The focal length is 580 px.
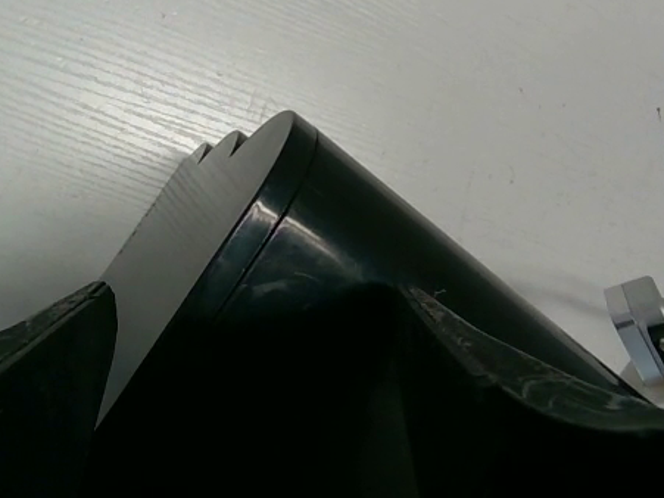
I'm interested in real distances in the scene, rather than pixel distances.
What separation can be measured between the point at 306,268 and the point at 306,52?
0.225 meters

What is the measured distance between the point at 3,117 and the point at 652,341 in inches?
12.90

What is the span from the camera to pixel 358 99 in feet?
1.139

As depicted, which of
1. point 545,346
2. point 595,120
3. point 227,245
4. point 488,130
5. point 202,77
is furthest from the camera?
point 595,120

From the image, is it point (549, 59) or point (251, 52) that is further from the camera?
point (549, 59)

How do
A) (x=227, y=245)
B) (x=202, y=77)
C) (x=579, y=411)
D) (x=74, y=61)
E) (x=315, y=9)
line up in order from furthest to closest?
(x=315, y=9) > (x=202, y=77) > (x=74, y=61) > (x=227, y=245) > (x=579, y=411)

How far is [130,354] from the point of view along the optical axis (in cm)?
14.7

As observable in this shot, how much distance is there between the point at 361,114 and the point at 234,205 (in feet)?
0.706

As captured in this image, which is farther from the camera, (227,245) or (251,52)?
(251,52)

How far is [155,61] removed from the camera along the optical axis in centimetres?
29.8

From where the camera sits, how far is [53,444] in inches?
4.17

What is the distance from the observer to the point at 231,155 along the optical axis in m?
0.205

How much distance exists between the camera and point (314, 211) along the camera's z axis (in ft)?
0.467

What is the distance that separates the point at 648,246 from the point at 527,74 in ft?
0.541

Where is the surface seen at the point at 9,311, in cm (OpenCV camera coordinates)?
(-16.5, 3.2, 28.1)

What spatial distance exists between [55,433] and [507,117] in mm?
352

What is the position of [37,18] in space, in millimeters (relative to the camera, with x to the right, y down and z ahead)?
(-148, -116, 273)

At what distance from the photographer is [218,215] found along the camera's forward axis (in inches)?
6.21

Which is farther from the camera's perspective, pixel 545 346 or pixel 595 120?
pixel 595 120

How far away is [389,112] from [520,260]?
5.44 inches

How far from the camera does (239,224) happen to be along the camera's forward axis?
13.7cm

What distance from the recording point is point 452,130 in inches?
14.78

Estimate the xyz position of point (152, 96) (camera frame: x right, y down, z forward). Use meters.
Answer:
(-0.096, -0.082, 0.299)
